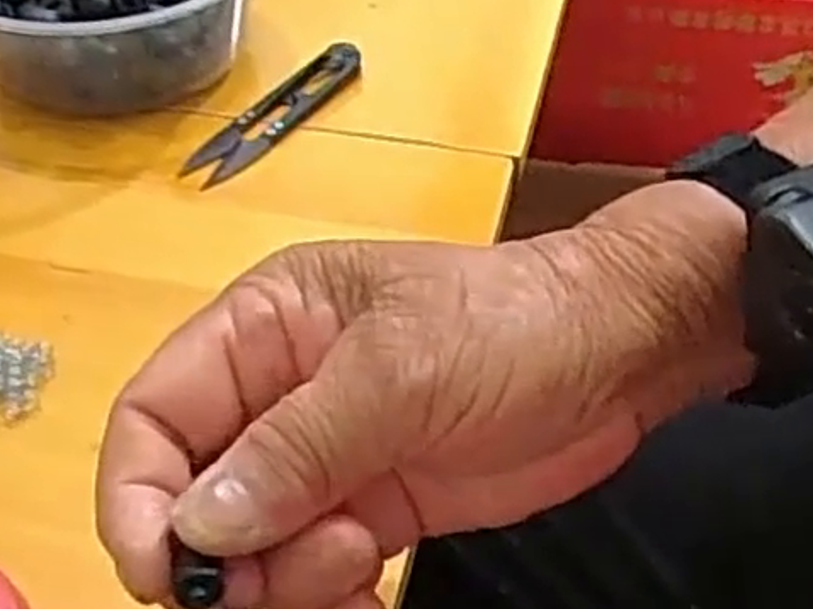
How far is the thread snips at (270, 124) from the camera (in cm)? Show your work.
Opposite edges: (183, 177), (354, 44)
Actual size ≈ 9.1 cm
Size in pixels = √((354 - 183)² + (177 - 44)²) = 217 px
Focal length ≈ 1130 px
Depth = focal length · actual size / size in pixels = 1130 · 9.1 / 217 = 47.4 cm
